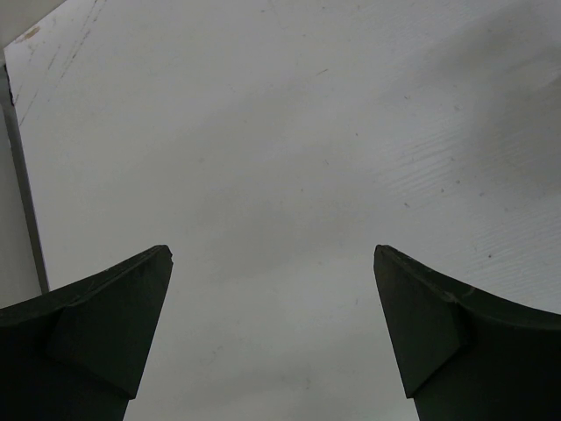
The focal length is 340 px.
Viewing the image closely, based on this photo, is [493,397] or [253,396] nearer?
[493,397]

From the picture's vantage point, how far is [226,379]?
328 millimetres

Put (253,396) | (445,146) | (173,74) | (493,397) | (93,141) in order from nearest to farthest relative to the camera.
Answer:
1. (493,397)
2. (445,146)
3. (253,396)
4. (173,74)
5. (93,141)

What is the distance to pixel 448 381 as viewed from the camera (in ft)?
0.28

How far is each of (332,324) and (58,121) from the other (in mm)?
422

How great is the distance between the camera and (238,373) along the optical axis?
1.063 feet

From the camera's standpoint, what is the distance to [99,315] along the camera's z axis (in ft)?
0.31

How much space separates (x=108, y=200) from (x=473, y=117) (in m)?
0.38

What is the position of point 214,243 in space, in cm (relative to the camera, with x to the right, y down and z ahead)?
(-6.9, 2.8, 34.5)

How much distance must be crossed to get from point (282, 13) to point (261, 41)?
0.03m

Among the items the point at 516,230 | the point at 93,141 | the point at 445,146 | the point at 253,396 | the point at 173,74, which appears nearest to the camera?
the point at 516,230

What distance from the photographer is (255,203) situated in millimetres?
334

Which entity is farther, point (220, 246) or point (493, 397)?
point (220, 246)

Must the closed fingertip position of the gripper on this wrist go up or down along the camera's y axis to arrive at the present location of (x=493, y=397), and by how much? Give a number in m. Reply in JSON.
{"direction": "down", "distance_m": 0.021}

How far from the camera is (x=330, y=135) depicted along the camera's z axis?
0.32m

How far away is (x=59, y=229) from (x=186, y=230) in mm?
188

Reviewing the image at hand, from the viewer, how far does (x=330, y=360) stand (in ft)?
0.97

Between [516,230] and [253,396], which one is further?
[253,396]

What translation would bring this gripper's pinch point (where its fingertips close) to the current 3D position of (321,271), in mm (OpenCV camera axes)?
(40, 34, 157)

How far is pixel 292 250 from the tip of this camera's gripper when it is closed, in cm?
16.9

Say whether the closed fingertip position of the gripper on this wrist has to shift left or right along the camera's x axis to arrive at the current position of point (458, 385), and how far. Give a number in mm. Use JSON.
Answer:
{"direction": "right", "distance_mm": 47}

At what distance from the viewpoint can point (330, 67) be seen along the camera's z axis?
32.1 centimetres

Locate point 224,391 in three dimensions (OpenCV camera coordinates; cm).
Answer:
(-5.6, 16.9, 32.7)

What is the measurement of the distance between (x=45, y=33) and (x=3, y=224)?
27.3cm

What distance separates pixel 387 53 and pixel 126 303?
297 millimetres

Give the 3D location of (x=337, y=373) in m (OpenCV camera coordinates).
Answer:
(0.047, 0.136, 0.294)

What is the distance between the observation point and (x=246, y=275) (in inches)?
13.00
